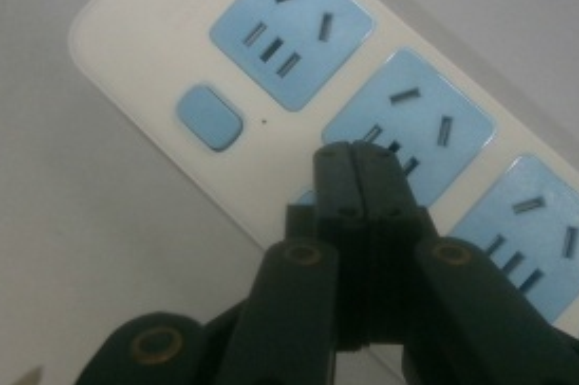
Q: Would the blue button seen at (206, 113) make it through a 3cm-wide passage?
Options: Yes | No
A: Yes
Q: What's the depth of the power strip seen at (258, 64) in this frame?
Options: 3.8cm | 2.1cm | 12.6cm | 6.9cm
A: 12.6cm
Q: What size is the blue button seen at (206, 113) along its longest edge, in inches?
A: 0.7in
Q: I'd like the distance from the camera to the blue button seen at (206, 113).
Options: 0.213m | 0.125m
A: 0.125m
